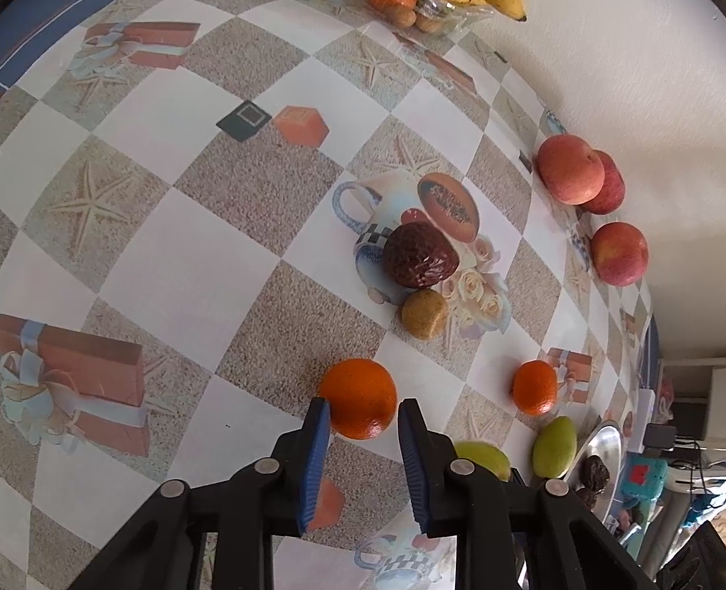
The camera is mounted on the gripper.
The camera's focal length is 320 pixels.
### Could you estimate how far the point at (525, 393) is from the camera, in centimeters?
The point at (525, 393) sits about 18.6 cm away.

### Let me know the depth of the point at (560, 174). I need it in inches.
9.2 in from the camera.

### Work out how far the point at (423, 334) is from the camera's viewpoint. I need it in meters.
It's roughly 0.158 m from the lens.

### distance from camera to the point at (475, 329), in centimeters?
Looks like 19.3 cm.

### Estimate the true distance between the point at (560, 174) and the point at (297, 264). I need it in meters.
Best guess: 0.249 m.

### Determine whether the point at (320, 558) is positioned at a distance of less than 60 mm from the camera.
no

